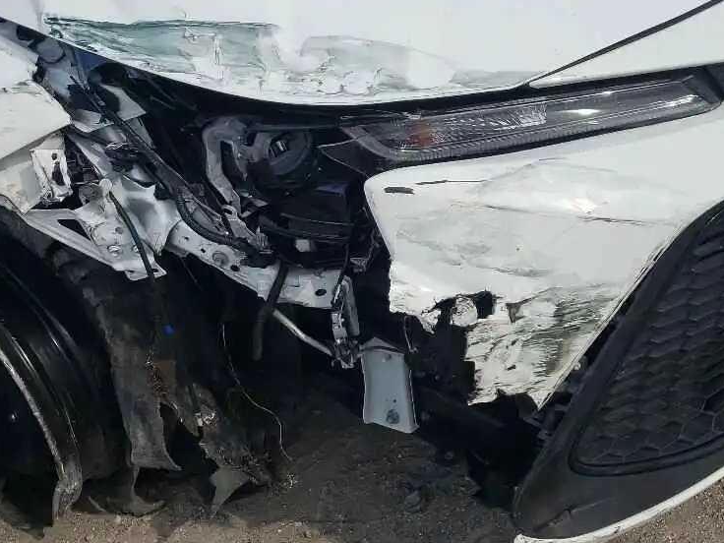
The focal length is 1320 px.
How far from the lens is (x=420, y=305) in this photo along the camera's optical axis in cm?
181

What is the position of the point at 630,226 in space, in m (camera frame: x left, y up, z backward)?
(-0.38, 0.06, -1.84)

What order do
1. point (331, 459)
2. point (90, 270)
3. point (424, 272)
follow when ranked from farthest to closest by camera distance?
point (331, 459), point (90, 270), point (424, 272)

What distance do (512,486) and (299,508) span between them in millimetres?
700

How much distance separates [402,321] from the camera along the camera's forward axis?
1913 mm

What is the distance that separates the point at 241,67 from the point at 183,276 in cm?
54

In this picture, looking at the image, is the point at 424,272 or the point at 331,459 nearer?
the point at 424,272

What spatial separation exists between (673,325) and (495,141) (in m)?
0.40

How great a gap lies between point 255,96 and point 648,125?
573 mm

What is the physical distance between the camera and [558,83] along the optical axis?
1877 mm

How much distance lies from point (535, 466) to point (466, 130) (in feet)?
1.75

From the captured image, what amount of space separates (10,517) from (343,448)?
70cm

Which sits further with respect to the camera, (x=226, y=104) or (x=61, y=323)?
(x=61, y=323)

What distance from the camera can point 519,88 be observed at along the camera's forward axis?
6.15ft

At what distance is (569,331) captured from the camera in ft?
6.20

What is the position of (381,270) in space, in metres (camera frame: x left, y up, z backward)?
(-0.03, 0.00, -1.96)

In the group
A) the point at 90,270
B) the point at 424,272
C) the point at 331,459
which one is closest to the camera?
the point at 424,272

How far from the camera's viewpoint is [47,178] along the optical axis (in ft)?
6.67

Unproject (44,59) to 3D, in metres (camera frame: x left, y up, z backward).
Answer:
(0.50, 0.33, -2.06)

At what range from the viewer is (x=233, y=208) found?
6.65ft

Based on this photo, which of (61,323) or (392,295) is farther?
(61,323)

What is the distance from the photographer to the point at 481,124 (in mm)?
1878

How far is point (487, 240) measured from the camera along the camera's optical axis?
5.96ft
